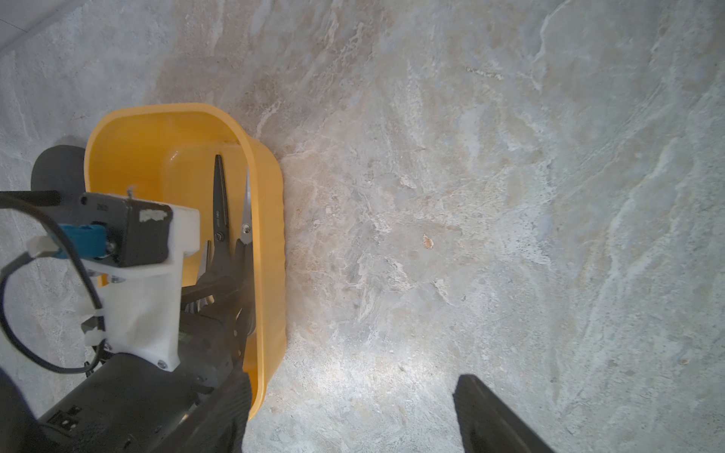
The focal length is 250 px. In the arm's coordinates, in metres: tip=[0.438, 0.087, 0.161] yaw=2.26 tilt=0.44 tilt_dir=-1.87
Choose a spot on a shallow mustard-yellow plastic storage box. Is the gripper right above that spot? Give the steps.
Shallow mustard-yellow plastic storage box: pixel (152, 148)
Where the gripper would land: (392, 282)
Offset right in the image ~ -0.235 m
Offset up in the image ~ 0.117 m
Image right, in the arm's axes = (cos(yaw), sin(yaw)) = (cos(2.26), sin(2.26)) = (-0.636, 0.772)
Image up, in the arm's axes = (-sin(yaw), cos(yaw)) = (-0.772, -0.636)
Move = offset right * image right + offset up * image up = -0.235 * (-0.636, 0.772) + 0.117 * (-0.772, -0.636) = (0.059, -0.256) m
New position = tip + move = (0.438, 0.087) + (0.059, -0.256) = (0.497, -0.169) m
Distance to move = sqrt(0.059**2 + (-0.256)**2) = 0.263 m
Lined up (within 0.02 m)? 0.263 >= 0.02, so no
